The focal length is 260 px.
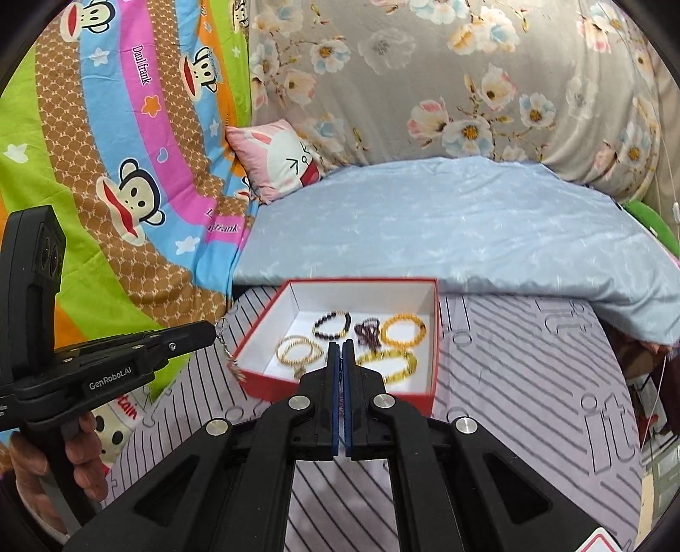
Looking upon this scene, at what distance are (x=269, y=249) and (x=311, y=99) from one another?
792mm

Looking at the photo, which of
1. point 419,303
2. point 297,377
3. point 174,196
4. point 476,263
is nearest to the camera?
point 297,377

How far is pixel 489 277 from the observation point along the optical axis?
37.0cm

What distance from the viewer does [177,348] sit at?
143mm

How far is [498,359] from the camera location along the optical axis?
28.3cm

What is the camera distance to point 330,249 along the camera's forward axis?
53.0cm

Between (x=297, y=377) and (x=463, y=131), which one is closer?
(x=297, y=377)

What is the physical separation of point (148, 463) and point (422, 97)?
4.186ft

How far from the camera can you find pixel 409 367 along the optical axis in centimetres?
30.8

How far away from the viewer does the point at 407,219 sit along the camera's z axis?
0.596 meters

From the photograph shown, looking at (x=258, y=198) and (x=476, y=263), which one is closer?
(x=476, y=263)

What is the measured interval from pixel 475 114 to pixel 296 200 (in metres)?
0.795

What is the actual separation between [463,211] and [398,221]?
17.4cm

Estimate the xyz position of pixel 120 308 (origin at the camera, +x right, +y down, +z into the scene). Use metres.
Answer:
(-0.391, 0.041, 0.342)

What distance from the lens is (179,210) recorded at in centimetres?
57.6

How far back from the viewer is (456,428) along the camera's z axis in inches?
2.50

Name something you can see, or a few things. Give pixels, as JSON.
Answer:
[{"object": "cartoon monkey blanket", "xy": [106, 169]}, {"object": "chain", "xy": [230, 355]}]

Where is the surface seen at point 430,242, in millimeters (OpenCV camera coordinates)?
(172, -85, 485)
